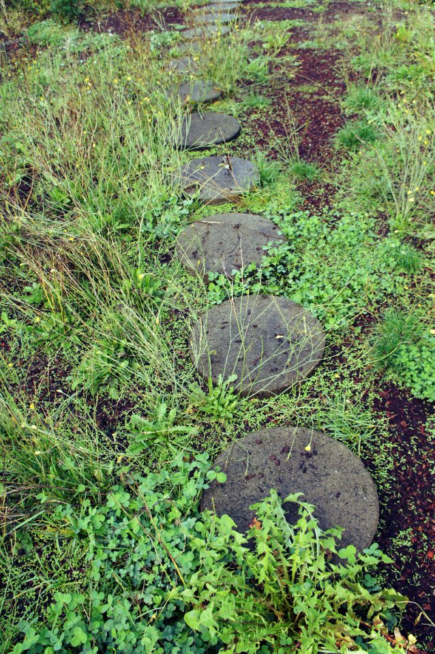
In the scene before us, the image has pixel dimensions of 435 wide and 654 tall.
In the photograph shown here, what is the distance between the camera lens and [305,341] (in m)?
2.40

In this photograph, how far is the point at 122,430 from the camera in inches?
88.9

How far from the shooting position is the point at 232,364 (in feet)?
7.72

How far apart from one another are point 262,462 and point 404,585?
2.17 feet

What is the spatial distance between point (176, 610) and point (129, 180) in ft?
9.21

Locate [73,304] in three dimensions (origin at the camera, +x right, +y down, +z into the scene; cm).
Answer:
(-84, -13, 276)

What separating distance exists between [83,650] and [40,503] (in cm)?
60

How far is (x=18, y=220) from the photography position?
2.81 metres

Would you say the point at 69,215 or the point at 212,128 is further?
the point at 212,128

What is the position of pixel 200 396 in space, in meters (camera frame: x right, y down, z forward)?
(-0.08, 0.33, 2.23)

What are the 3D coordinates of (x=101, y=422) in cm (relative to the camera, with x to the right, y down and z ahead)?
(-56, 46, 229)

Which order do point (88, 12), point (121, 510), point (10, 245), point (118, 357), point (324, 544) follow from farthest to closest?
point (88, 12) > point (10, 245) > point (118, 357) > point (121, 510) > point (324, 544)

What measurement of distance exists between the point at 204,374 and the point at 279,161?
2.11 m

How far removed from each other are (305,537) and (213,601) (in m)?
0.35

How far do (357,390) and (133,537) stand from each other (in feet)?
3.99

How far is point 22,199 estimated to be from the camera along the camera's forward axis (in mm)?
3498

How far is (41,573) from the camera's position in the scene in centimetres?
183

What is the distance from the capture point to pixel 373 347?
2381mm

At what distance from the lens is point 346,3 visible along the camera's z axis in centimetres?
598

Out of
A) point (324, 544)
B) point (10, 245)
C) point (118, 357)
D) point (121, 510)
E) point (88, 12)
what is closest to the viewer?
point (324, 544)

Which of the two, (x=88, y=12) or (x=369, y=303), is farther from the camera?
(x=88, y=12)

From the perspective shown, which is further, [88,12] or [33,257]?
[88,12]

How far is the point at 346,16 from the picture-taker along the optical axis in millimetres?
5582
